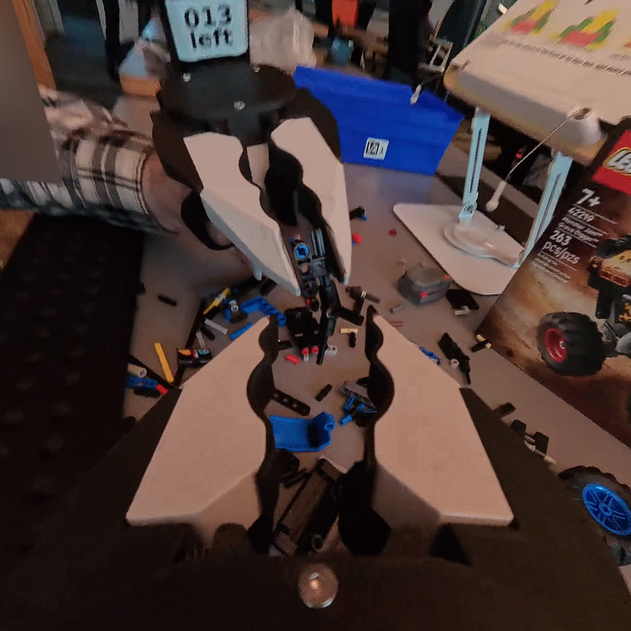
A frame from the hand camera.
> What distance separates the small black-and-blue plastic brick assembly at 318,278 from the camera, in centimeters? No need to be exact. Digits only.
15
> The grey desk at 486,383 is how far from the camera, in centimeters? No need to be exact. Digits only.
29
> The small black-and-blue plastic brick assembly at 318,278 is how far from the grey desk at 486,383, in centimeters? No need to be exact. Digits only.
22
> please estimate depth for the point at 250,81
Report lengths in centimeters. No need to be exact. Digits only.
21
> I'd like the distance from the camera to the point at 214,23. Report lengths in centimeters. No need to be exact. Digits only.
20
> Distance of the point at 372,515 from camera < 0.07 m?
No.
